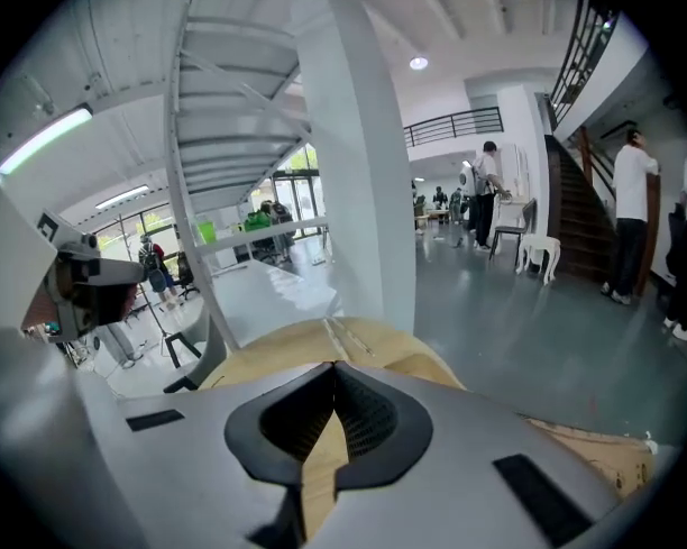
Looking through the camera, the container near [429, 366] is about twelve inches away.
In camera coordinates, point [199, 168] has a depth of twenty-five inches.
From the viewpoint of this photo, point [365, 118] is fourteen inches away.
